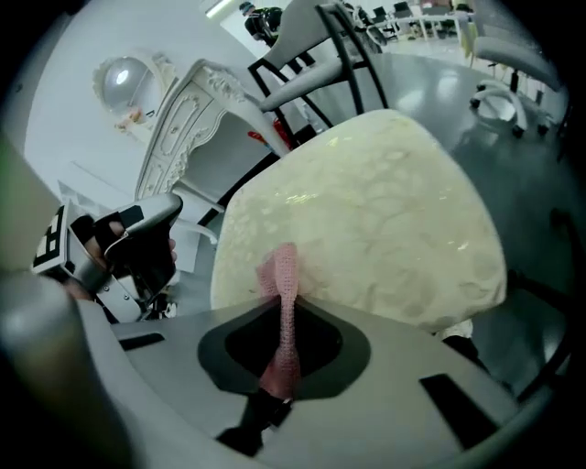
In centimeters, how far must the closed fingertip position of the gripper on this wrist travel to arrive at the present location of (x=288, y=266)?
2.5

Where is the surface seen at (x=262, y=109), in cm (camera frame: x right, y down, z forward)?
(-11.3, -49.1, 45.4)

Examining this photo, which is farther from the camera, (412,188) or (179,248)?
(179,248)

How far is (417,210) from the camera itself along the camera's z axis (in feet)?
0.242

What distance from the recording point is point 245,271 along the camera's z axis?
149mm

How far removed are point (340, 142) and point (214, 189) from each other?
1333mm

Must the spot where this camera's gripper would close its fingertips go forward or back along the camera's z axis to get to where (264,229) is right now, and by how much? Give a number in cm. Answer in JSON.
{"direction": "forward", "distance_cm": 5.0}

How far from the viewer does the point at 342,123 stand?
15.4 cm

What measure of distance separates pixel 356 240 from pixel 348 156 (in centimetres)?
8.9

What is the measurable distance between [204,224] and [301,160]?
1.727 meters

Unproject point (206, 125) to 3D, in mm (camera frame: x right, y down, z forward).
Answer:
(-338, -424, 429)

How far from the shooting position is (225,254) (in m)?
0.191

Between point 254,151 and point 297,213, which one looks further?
point 254,151

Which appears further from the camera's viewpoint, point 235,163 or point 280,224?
point 235,163

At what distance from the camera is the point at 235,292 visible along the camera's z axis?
0.147 m

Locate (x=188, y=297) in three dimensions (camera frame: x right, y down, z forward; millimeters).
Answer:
(-1130, 756, 1237)

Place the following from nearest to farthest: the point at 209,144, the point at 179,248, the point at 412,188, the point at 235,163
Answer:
the point at 412,188
the point at 209,144
the point at 235,163
the point at 179,248

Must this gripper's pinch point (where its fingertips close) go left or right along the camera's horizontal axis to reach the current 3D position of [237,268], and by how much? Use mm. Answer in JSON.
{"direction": "left", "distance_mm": 57}

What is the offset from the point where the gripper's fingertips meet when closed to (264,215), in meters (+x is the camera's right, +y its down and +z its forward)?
(-0.025, -0.070, 0.060)

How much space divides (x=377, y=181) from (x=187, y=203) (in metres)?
1.669

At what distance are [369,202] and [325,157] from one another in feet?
0.262

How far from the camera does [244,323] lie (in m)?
0.062

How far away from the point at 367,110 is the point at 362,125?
40.32 inches

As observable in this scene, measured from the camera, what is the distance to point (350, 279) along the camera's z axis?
0.086m

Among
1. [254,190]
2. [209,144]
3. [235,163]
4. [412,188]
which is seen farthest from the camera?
[235,163]

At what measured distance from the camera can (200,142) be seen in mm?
486

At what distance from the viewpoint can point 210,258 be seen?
3.901 ft
